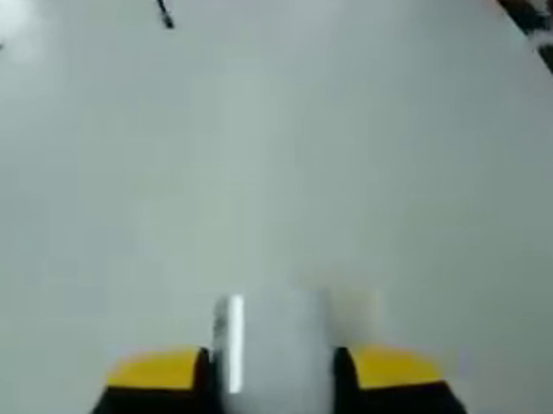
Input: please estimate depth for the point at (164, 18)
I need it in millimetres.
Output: Approximately 348 mm
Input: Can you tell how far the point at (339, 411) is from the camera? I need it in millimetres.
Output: Approximately 93 mm
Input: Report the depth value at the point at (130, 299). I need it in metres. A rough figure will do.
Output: Approximately 0.16 m
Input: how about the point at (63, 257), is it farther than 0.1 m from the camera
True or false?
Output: True
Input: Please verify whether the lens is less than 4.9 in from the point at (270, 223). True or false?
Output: False
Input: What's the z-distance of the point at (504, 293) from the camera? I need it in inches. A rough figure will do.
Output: Approximately 6 in
